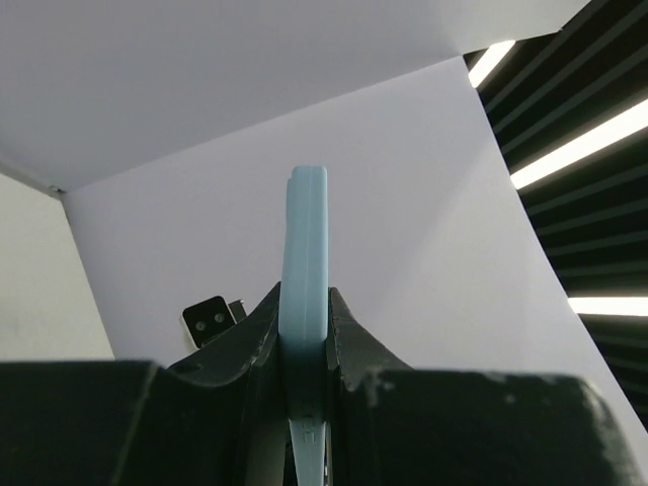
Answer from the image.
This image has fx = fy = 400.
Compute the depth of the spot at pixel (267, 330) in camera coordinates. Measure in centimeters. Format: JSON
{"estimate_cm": 10}

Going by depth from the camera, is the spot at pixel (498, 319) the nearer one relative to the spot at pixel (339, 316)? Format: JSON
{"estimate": false}

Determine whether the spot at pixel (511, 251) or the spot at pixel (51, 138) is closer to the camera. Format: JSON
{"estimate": "spot at pixel (51, 138)"}

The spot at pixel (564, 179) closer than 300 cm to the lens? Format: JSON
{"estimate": true}

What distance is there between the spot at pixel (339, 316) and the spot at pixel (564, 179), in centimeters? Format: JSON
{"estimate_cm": 277}

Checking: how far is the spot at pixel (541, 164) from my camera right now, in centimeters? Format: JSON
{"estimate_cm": 244}

